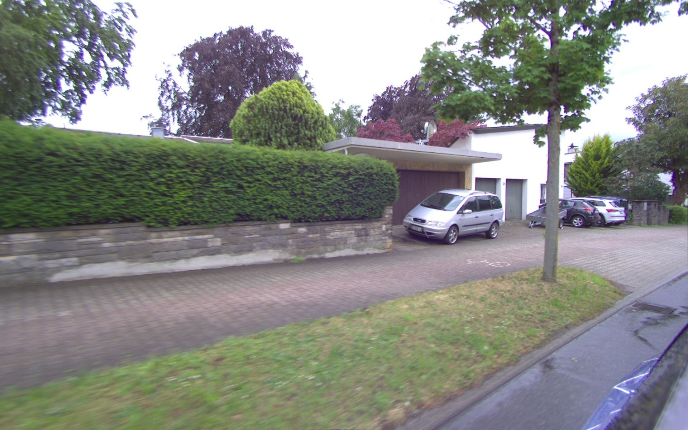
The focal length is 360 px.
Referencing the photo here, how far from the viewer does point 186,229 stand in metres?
6.54

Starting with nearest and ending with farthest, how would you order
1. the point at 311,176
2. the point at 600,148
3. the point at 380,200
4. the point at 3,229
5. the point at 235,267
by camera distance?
the point at 3,229
the point at 235,267
the point at 311,176
the point at 380,200
the point at 600,148

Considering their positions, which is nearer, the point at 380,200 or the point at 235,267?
the point at 235,267

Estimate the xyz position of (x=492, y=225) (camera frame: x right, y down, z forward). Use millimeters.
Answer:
(5865, 528, 13650)

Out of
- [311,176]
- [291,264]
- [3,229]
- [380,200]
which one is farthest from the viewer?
[380,200]

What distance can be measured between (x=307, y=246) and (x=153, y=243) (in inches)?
128

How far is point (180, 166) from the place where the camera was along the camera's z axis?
641 centimetres

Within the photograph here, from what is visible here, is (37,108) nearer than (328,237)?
No

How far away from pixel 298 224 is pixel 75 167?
4.19 m

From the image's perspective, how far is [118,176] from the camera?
579 cm

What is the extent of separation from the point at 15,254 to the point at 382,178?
7378 mm

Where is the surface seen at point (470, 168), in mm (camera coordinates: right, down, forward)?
(6208, -1936, 16835)

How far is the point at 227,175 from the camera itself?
6.90 m

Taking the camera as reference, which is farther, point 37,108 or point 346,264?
point 37,108

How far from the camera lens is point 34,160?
16.7 ft

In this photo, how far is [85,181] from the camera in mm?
5456

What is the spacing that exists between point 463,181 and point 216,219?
12986 millimetres

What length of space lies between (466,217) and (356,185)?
527 cm

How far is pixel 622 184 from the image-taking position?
28.1 metres

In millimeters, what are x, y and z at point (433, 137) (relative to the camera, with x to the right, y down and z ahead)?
(4966, -3770, 18872)

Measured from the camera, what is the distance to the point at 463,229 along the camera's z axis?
12.3 m

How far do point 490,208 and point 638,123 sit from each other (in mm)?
30551

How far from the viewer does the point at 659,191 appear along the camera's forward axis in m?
26.3
